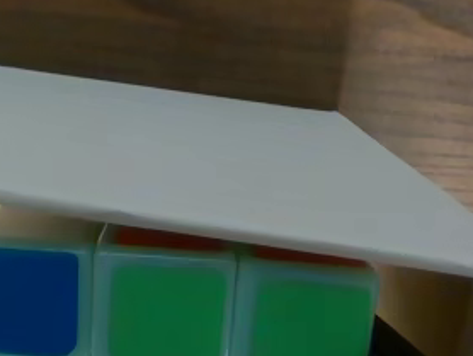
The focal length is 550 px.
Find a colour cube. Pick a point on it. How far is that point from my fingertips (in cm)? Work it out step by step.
Where the fingertips would meet: at (155, 338), depth ≈ 9.5 cm
Colour cube: at (164, 273), depth ≈ 7.2 cm
Forward = object depth - fingertip depth = 7.2 - 9.5 = -2.3 cm
Right of the fingertips ≈ 0.1 cm
Down from the fingertips ≈ -1.7 cm
Straight-line distance = √(forward² + right² + down²) = √((-2.3)² + 0.1² + (-1.7)²) = 2.9 cm
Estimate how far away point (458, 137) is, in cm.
16.7
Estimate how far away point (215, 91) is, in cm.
16.8
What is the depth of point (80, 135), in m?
0.101
